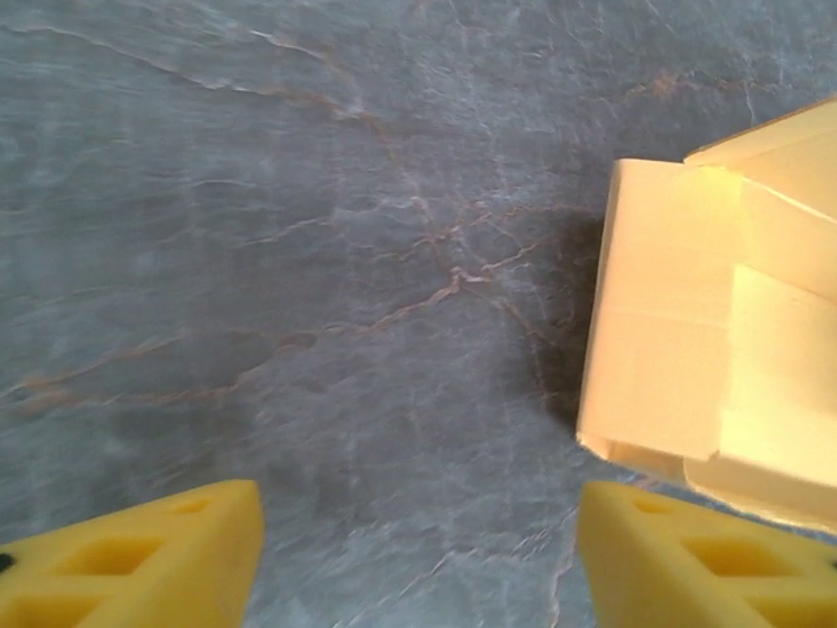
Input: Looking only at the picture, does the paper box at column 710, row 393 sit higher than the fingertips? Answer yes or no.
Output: yes
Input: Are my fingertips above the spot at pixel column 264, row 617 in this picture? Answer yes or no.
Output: yes
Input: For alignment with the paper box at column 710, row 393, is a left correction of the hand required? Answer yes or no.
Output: no
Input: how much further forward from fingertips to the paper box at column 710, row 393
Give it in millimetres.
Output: around 53 mm
